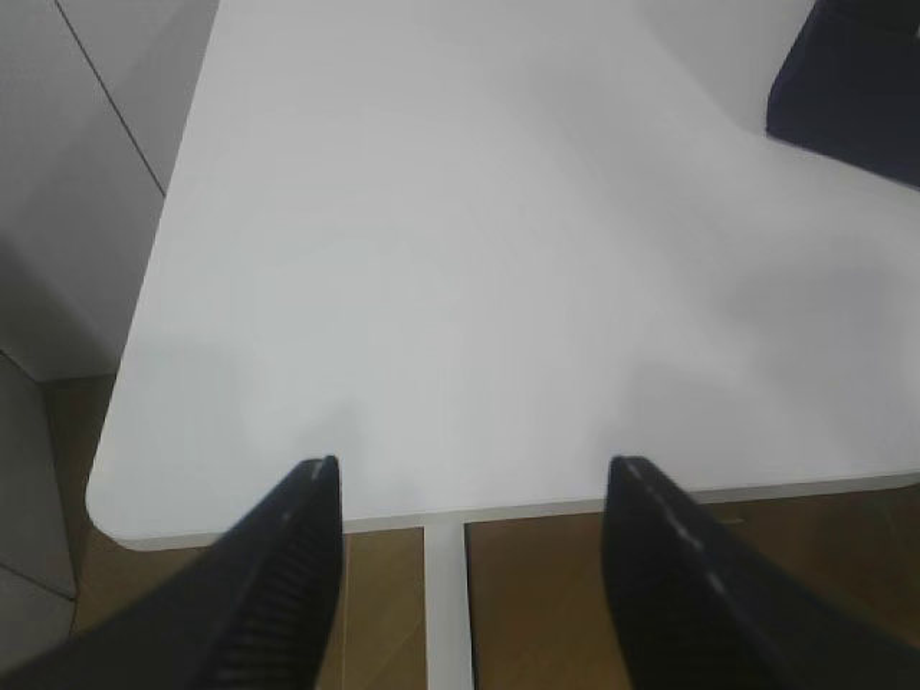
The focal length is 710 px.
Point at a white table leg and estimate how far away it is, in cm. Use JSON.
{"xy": [447, 611], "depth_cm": 96.3}
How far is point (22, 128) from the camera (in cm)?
80.5
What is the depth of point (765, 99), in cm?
46.3
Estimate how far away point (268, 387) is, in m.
0.38
